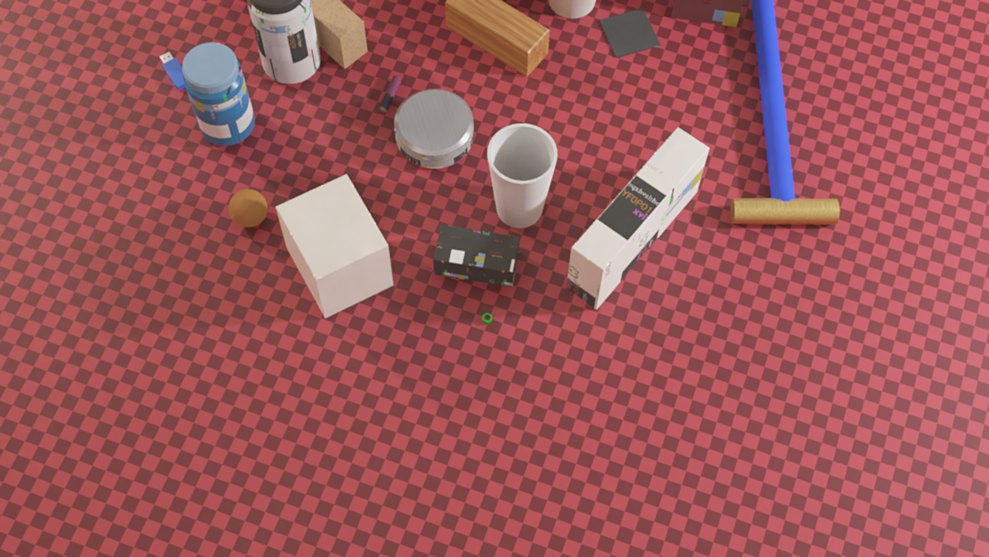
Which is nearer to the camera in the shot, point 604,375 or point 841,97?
point 604,375

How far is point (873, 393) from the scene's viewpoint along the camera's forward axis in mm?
1377

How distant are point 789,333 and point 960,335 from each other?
175mm

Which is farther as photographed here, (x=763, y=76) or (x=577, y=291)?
(x=763, y=76)

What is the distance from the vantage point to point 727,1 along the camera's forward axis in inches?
60.46

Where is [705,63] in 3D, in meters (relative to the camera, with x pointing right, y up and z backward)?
(0.239, 0.243, -1.552)

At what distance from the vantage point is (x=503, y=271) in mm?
1397

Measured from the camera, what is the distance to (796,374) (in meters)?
1.39

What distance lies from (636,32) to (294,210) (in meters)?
0.47

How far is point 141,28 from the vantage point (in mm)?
1566

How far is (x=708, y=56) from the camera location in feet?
5.11

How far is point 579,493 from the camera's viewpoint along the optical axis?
4.359 ft

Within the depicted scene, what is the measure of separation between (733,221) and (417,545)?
0.47 metres

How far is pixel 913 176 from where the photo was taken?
58.63 inches

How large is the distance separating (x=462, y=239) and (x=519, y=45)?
0.24 m

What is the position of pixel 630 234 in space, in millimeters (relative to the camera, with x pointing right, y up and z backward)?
(133, 44, -1351)
